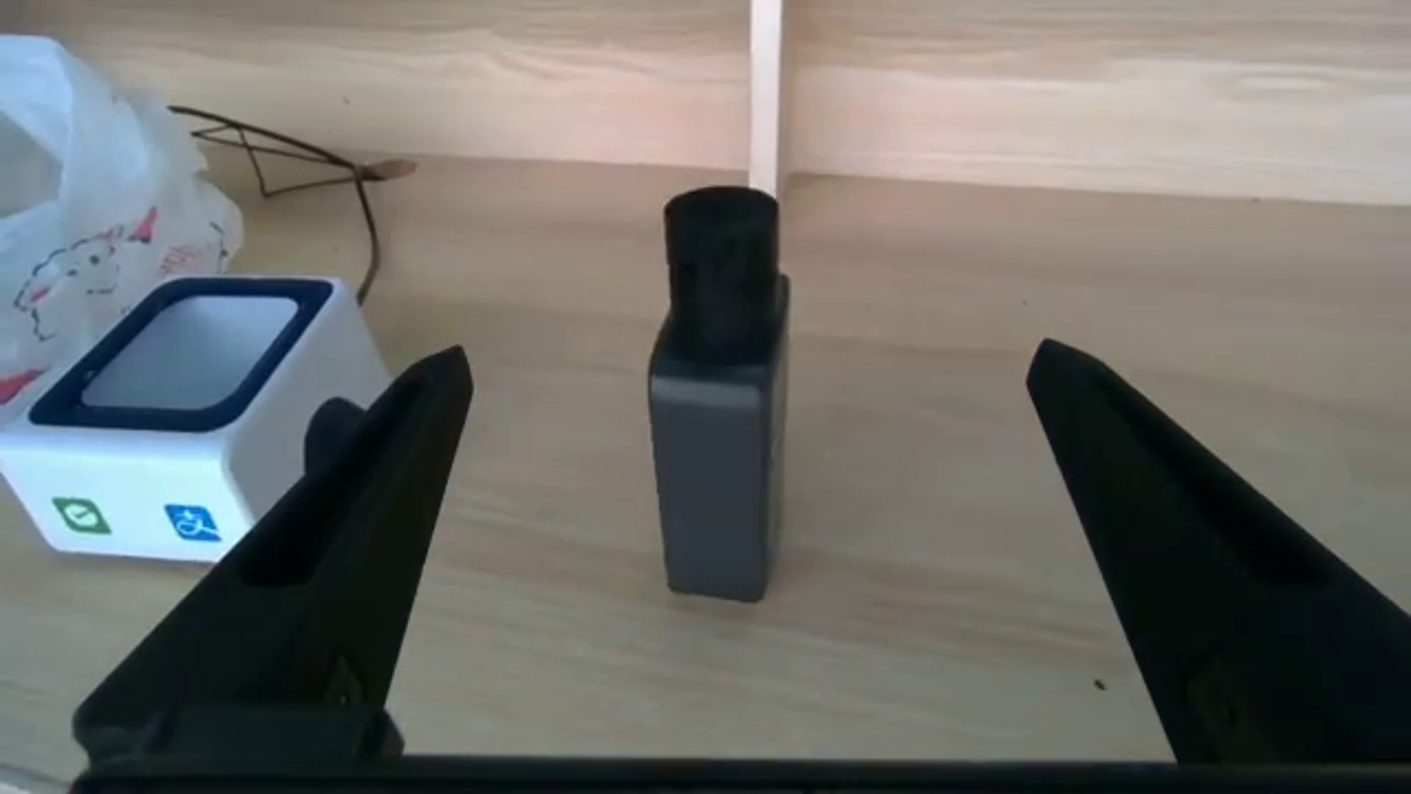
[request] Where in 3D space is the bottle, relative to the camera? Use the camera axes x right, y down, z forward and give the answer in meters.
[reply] (0.004, 0.017, 0.212)
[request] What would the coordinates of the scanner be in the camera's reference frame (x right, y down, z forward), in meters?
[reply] (-0.198, 0.004, 0.265)
